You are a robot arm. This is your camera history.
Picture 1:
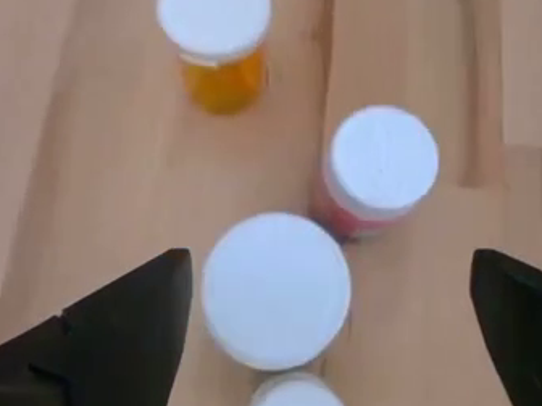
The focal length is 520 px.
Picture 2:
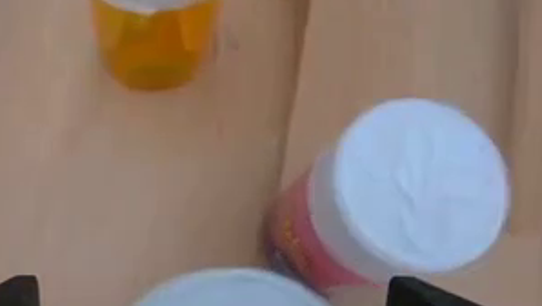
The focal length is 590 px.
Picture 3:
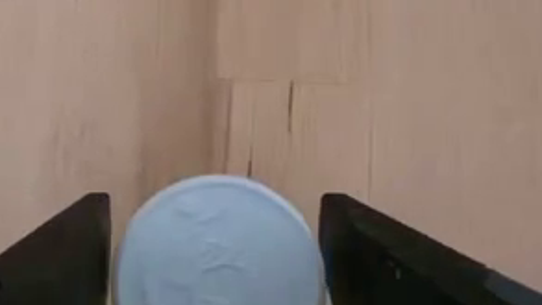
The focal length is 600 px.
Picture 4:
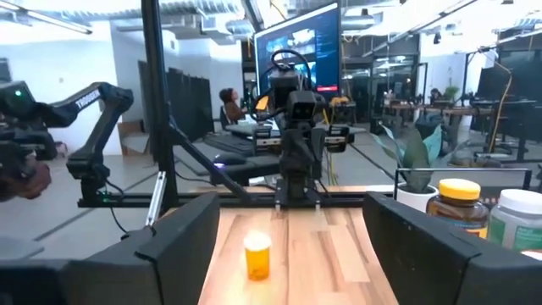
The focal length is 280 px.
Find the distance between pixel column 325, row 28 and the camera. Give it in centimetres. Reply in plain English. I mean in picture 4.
Close to 107.3 centimeters.
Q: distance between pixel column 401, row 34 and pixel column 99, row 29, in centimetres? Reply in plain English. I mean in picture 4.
Close to 530.0 centimeters.
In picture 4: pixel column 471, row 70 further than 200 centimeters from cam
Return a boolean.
true
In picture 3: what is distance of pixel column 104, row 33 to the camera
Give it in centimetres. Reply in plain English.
Somewhere near 16.0 centimeters.
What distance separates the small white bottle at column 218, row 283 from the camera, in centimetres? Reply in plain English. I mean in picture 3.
Approximately 9.0 centimeters.
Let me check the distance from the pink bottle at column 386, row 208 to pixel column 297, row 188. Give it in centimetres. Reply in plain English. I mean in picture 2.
It's about 3.9 centimeters.
